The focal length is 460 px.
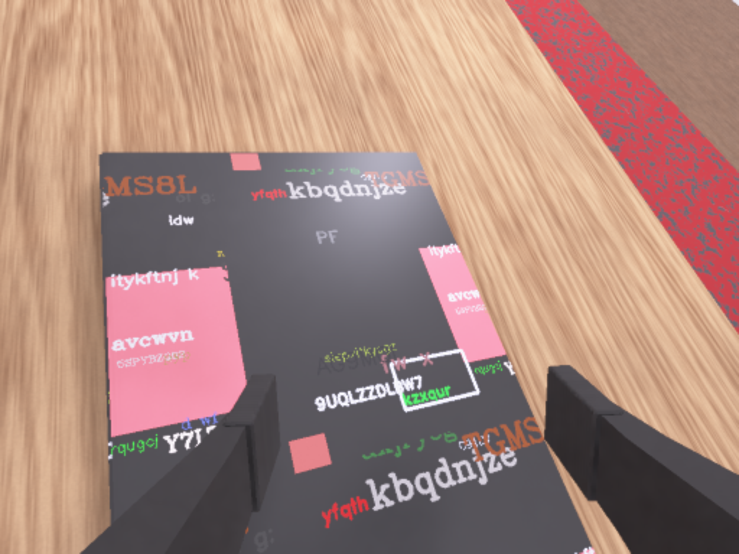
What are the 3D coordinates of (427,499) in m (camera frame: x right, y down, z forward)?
(0.018, 0.067, 0.140)

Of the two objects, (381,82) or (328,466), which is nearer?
(328,466)

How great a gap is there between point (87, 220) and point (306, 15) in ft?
0.609

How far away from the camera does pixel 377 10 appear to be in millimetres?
303

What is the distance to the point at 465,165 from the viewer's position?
0.806ft

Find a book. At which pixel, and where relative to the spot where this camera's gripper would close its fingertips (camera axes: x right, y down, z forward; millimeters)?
(339, 344), offset (-20, -9, 45)

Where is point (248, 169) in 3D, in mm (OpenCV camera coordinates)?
(-49, -43, 187)

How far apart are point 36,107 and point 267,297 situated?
12.8cm

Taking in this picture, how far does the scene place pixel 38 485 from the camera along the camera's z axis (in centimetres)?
12.4

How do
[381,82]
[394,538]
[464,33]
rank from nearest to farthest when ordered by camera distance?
[394,538], [381,82], [464,33]

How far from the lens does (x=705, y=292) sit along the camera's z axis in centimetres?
24.7

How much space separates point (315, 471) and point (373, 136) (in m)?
0.165

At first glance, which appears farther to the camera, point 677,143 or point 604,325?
point 677,143

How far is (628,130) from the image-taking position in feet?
1.045

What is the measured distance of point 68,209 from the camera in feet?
0.553

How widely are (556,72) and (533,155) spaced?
10.7 centimetres

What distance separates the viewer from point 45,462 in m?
0.128

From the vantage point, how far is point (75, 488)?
126mm
